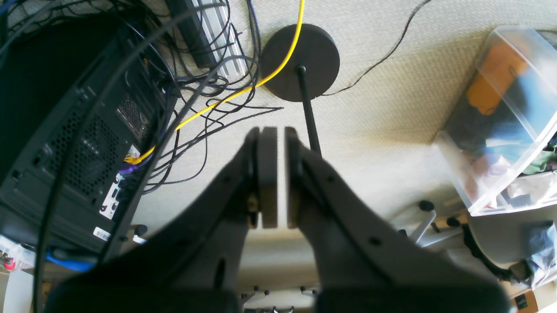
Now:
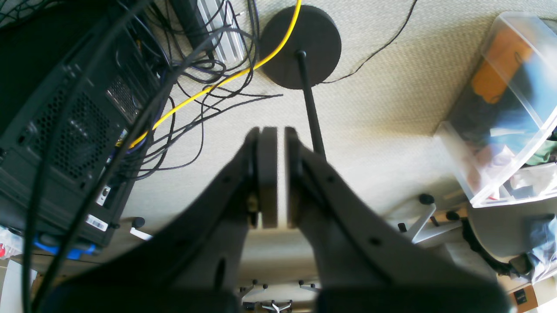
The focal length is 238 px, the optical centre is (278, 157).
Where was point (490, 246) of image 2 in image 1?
[490, 252]
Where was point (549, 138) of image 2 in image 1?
[544, 149]
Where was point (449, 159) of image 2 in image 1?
[447, 167]
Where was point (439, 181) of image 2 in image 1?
[438, 188]
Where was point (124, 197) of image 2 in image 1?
[131, 211]
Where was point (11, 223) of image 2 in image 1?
[24, 239]
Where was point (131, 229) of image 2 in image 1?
[134, 237]
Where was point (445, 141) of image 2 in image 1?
[443, 149]
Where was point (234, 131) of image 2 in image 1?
[236, 141]
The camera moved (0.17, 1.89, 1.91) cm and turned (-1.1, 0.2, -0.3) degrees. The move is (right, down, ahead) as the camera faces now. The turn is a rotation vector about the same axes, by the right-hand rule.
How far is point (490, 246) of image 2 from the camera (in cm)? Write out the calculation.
Match in image 1: (490, 252)
Lens distortion: small
With the camera's turn undone = (490, 252) rotated by (1.1, -0.2, 0.3) degrees = (486, 248)
Disparity in x = 486 − 490 = -4 px, too small to triangulate
Depth by eye ≈ 117.8 cm
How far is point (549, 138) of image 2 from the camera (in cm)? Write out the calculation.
Match in image 1: (544, 149)
Lens distortion: small
With the camera's turn undone = (544, 149) rotated by (1.1, -0.2, 0.3) degrees = (542, 146)
Disparity in y = 146 − 138 = 8 px, too small to triangulate
Depth by eye ≈ 63.0 cm
